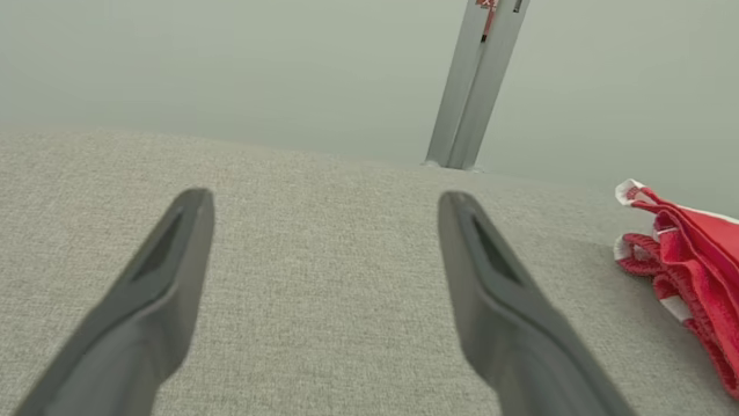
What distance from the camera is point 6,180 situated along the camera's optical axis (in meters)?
0.359

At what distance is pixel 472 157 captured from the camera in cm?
84.6

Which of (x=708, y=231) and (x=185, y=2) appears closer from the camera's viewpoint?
(x=708, y=231)

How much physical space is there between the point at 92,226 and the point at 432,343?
0.210 m

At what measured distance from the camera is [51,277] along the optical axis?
28.6 centimetres

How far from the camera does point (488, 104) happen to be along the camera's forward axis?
2.645 feet

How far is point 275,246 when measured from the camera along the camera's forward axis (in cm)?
34.4

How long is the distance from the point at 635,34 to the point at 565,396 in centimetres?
81.7

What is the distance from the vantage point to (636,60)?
793 millimetres

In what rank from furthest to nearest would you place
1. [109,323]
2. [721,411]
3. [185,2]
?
[185,2], [721,411], [109,323]

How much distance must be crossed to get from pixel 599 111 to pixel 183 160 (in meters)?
0.624

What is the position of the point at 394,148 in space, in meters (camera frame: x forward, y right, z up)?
(0.824, 0.035, 0.087)

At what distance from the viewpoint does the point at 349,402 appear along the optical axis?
259 millimetres

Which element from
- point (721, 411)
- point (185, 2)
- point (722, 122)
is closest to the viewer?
point (721, 411)

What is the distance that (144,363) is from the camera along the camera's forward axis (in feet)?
0.235

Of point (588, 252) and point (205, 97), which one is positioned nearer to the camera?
point (588, 252)

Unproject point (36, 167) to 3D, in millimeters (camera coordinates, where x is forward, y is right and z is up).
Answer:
(381, -239, 29)

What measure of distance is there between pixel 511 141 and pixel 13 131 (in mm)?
644

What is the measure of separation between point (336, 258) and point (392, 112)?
0.483 meters

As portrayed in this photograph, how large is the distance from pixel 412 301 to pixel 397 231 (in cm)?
7.2

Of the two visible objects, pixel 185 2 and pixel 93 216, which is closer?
pixel 93 216

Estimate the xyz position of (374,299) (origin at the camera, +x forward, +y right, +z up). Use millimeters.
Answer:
(321, 2, -51)

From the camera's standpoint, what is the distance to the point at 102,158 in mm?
408
